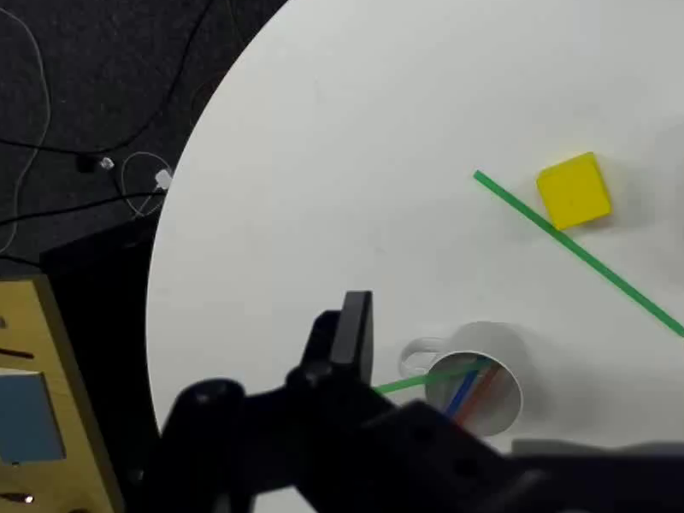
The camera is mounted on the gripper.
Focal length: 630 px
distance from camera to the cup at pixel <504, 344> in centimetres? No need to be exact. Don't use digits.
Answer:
fifty-six centimetres
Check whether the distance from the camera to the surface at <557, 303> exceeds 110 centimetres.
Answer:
no
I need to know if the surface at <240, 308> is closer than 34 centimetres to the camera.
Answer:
no
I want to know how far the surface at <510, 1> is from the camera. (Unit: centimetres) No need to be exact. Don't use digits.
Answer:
fifty-two centimetres
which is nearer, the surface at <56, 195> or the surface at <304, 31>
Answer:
the surface at <304, 31>
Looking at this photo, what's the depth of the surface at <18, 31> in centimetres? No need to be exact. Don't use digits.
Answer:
one hundred sixty-four centimetres
